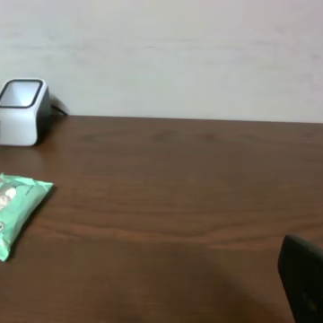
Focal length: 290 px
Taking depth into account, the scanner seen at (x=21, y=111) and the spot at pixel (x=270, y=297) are 42.3 cm apart.
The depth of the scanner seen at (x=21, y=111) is 45.1 cm.
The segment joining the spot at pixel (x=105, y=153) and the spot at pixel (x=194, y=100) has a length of 21.7 cm.
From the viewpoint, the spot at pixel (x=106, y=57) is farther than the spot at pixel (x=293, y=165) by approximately 7.0 cm.
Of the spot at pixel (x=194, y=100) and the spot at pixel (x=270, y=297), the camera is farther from the spot at pixel (x=194, y=100).
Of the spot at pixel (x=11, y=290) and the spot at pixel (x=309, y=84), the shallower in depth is the spot at pixel (x=11, y=290).
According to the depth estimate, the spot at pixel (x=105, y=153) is 47.2 cm from the camera.
